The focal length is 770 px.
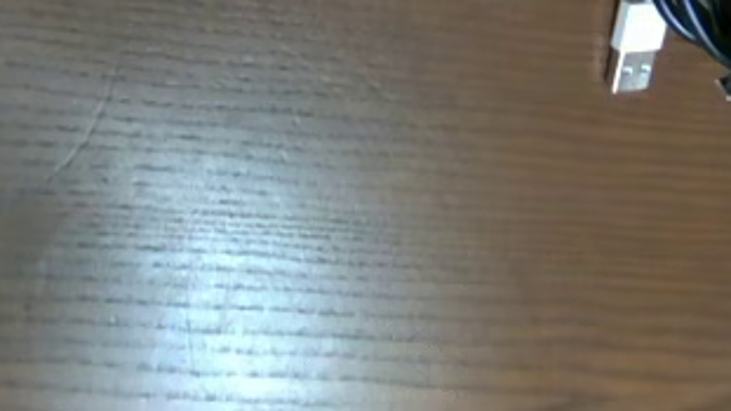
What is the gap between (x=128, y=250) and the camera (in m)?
0.210

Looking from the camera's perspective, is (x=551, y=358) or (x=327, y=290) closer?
(x=327, y=290)

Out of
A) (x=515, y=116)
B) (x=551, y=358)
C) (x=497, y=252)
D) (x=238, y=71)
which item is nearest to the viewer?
(x=238, y=71)

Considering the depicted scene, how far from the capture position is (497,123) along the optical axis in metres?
0.213

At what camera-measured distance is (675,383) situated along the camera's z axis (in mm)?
275

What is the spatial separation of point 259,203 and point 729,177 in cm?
14.7

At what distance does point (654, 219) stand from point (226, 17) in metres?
0.145

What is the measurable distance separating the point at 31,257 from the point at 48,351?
3.1cm

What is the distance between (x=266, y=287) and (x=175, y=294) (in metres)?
0.026

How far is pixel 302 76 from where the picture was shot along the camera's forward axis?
197 millimetres

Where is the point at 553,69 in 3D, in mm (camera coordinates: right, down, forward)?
(52, -37, 209)

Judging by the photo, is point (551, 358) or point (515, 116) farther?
point (551, 358)

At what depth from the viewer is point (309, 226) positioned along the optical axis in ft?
0.711

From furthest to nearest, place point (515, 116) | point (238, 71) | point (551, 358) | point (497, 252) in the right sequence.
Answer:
point (551, 358), point (497, 252), point (515, 116), point (238, 71)

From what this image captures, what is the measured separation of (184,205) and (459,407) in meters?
0.119

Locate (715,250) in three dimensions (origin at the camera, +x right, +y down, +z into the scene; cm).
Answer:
(11.7, 1.5, 25.0)

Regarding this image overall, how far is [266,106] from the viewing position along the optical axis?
0.651 ft

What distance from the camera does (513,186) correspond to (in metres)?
0.224

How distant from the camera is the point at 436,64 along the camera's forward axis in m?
0.202

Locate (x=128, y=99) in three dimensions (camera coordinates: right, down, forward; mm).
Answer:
(-58, -26, 191)

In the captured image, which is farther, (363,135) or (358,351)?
(358,351)

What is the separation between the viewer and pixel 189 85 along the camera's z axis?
193 mm

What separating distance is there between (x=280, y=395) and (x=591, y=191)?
11.6cm
